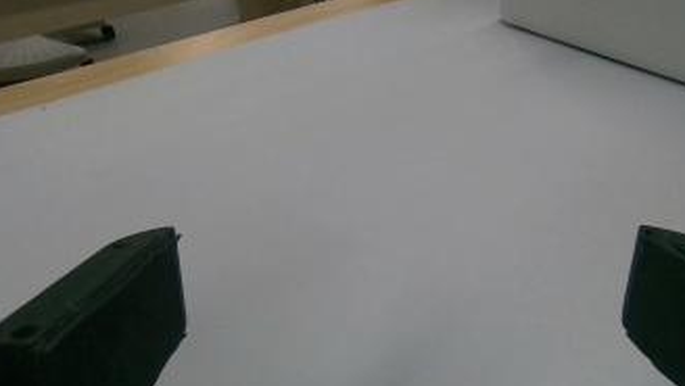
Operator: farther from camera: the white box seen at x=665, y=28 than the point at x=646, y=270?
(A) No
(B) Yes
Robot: (B) Yes
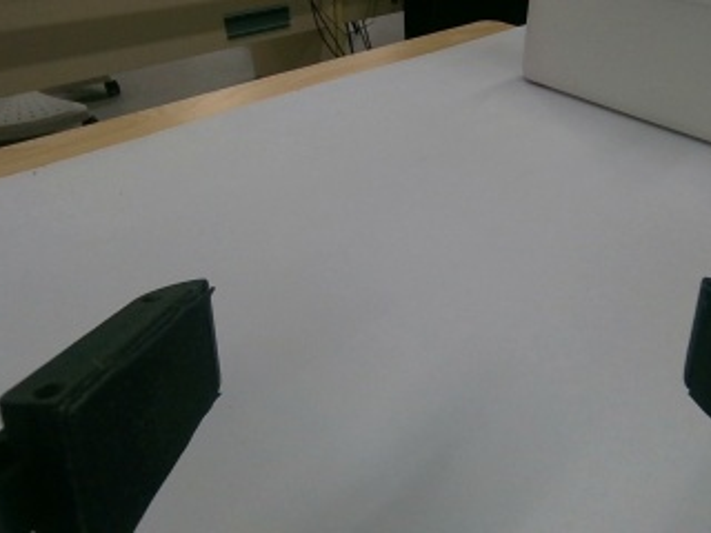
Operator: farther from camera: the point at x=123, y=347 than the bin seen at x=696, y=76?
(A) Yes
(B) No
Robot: (B) No
